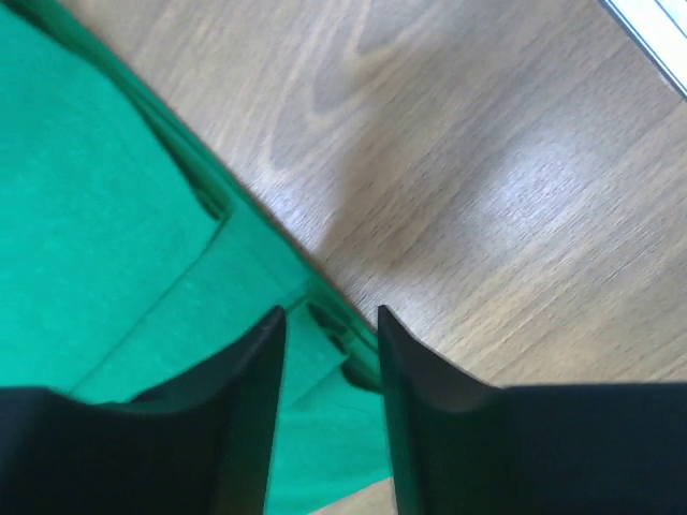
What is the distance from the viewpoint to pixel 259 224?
16.2 cm

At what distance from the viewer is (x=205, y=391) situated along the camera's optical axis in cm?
7.7

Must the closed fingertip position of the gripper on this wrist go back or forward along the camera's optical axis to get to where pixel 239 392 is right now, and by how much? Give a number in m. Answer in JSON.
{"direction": "back", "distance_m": 0.062}

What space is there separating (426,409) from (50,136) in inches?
6.74

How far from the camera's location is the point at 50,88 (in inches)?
5.96

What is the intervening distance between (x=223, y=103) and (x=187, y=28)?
0.085ft

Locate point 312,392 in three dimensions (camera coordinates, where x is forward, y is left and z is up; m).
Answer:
(0.189, 0.015, -0.060)

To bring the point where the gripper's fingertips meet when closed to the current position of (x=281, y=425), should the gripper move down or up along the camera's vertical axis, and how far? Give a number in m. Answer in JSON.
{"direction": "down", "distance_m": 0.059}

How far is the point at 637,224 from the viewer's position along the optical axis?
14.8cm

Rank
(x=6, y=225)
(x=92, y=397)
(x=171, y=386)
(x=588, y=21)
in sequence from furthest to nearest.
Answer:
(x=92, y=397), (x=6, y=225), (x=588, y=21), (x=171, y=386)

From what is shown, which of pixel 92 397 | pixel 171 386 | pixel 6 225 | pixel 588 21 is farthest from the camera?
pixel 92 397

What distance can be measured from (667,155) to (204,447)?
0.532 ft

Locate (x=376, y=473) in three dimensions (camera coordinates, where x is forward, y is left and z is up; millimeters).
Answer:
(202, -14, -103)

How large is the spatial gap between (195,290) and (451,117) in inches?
4.78

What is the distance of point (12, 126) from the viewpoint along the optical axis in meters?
0.157

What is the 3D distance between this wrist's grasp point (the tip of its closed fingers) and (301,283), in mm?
27

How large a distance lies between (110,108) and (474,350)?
0.169 metres

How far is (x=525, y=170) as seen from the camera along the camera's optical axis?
14.6 cm

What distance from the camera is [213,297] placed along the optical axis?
0.178 meters

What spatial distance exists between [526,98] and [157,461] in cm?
14.2

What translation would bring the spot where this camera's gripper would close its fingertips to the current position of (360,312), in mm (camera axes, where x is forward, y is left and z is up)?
(25, -12, -2)

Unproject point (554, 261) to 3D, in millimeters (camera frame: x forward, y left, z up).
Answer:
(157, -78, -1)

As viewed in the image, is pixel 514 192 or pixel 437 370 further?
pixel 514 192

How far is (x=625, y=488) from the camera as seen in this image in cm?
2.9

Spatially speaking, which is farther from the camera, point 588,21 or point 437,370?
point 588,21

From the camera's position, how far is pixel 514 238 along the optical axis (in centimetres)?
15.5

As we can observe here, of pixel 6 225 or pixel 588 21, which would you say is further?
pixel 6 225
